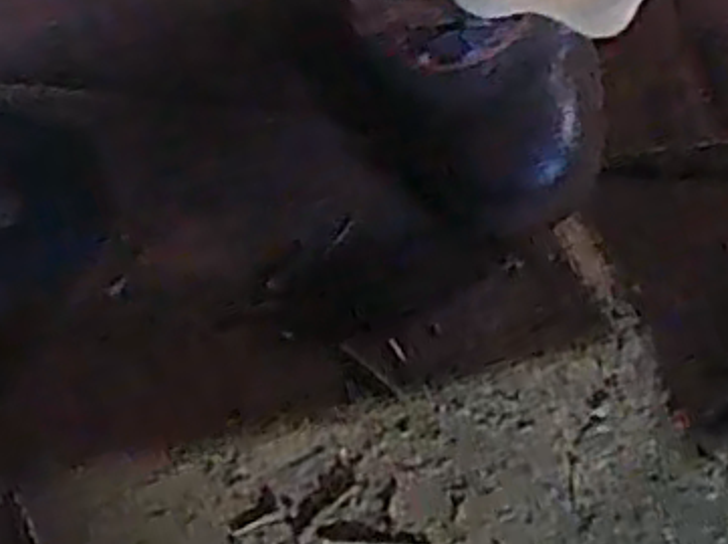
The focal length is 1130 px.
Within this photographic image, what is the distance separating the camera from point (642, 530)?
55.1 cm

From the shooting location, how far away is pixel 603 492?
55.4 cm

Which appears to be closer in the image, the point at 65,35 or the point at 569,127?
the point at 569,127

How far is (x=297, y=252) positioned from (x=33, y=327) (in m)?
0.139

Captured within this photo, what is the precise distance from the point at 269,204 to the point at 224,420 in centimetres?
11.3

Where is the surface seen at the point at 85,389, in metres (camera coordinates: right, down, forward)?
(-0.139, 0.059, 0.583)

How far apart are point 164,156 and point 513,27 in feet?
0.643

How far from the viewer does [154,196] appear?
23.73 inches

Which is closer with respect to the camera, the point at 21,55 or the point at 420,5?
the point at 420,5

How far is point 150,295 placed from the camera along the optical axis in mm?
593

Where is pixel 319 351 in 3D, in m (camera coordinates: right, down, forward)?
(-0.022, 0.040, 0.575)

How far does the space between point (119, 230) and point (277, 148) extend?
3.60 inches

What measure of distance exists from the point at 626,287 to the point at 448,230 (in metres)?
0.096

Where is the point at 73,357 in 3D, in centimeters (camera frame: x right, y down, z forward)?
(-14.6, 4.4, 58.8)

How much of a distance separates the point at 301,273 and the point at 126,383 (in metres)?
0.104

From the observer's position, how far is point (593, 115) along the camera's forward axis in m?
0.546

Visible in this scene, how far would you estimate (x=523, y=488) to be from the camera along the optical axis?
0.554 m

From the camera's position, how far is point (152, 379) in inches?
22.90

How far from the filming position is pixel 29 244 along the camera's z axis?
602mm

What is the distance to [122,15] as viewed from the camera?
2.029 ft
